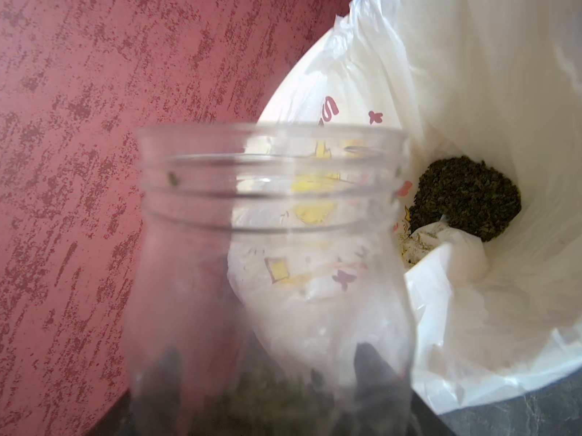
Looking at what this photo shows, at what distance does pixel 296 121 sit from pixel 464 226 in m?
0.24

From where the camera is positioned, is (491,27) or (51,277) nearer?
(491,27)

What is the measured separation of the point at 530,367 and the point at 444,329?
1.48 inches

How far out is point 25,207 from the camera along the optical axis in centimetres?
28.3

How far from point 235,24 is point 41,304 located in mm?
535

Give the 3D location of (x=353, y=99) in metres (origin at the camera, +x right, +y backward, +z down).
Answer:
(0.066, -0.273, -0.120)

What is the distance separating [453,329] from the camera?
0.13 meters

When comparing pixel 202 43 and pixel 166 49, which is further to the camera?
pixel 202 43

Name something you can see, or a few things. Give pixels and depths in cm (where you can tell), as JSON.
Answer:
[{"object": "open jar", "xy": [272, 245]}, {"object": "white bag", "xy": [487, 320], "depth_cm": 12.7}]

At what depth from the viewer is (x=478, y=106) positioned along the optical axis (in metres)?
0.25

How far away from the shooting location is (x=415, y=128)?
1.010ft

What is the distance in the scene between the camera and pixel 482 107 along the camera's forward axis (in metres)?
0.25

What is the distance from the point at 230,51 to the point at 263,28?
101mm

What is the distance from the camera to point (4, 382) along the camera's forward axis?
30.0 cm

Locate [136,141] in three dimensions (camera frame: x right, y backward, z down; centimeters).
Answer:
(-24.3, -36.1, -11.3)

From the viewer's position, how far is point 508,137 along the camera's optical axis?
249 millimetres

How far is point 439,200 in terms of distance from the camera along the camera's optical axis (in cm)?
35.1

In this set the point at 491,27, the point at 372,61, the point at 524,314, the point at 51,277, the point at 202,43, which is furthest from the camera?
the point at 202,43
